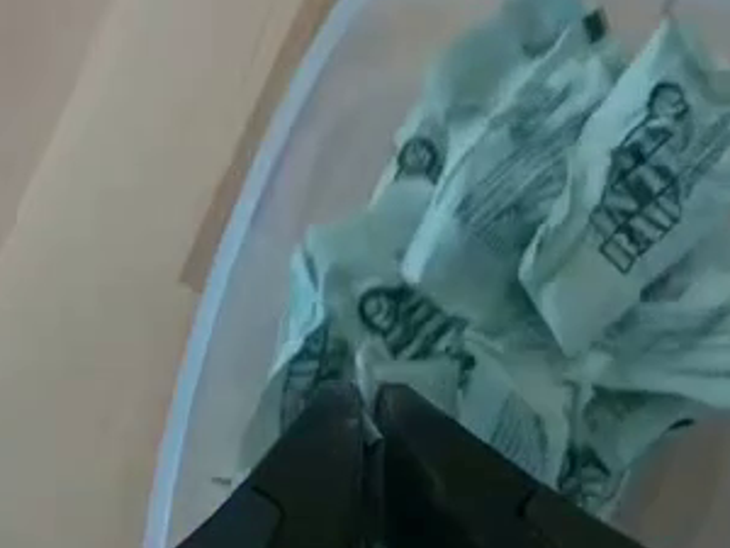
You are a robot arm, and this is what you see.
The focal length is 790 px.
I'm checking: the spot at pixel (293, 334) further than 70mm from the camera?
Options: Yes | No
Yes
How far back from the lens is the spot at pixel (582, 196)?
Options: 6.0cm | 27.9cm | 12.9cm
12.9cm
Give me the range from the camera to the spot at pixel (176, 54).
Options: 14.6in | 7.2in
7.2in
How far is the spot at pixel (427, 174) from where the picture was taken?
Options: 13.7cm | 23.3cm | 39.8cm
13.7cm
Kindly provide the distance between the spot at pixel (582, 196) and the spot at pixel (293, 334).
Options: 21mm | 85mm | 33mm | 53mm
53mm
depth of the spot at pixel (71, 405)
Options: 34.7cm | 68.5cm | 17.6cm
17.6cm
